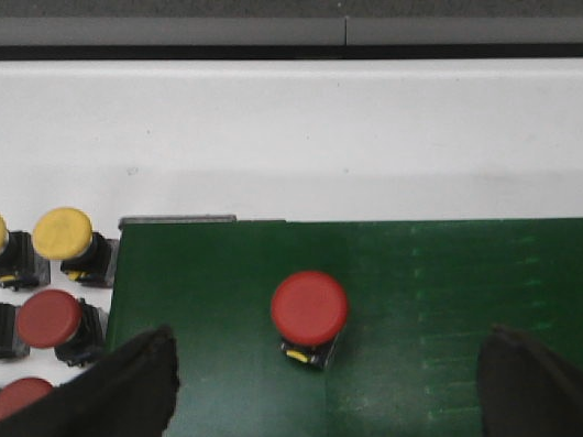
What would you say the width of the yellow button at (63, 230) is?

3.7 centimeters

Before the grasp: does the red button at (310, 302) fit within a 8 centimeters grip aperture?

Yes

